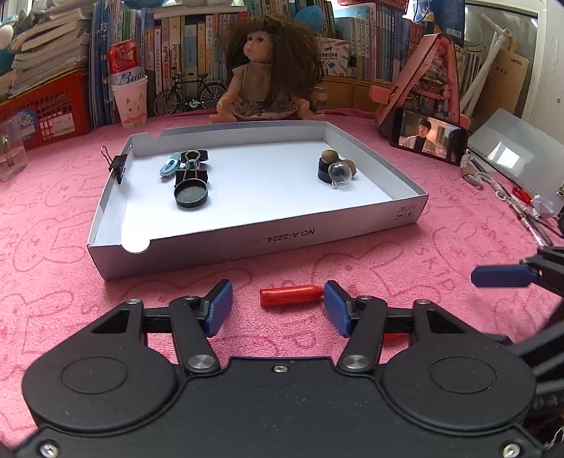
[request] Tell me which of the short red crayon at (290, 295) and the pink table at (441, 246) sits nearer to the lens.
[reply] The short red crayon sits closer.
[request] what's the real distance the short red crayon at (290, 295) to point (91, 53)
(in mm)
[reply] Somewhere around 599 mm.
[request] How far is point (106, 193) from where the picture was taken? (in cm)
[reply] 19.7 cm, roughly.
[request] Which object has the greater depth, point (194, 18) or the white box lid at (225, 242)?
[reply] I think point (194, 18).
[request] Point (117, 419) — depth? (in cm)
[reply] Looks like 3.4 cm.
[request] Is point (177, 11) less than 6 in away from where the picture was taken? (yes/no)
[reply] no
